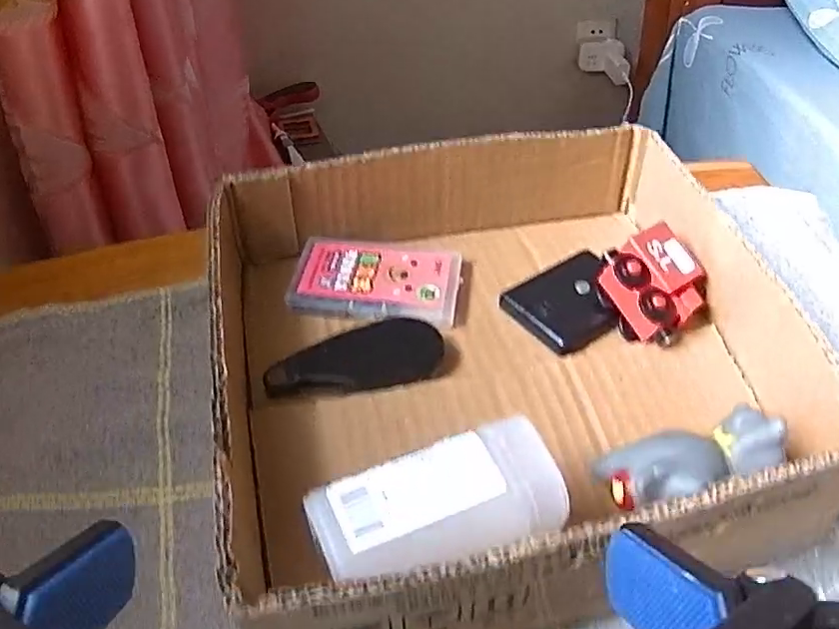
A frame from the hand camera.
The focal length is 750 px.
Prompt: Against the cardboard box @ (x=515, y=203), is the white bottle nearer to or farther from the camera? Reply closer or farther.
Response: closer

Prompt: For the cardboard box @ (x=515, y=203) to reach the white bottle, which vertical direction in the image does it need to move?
Response: down

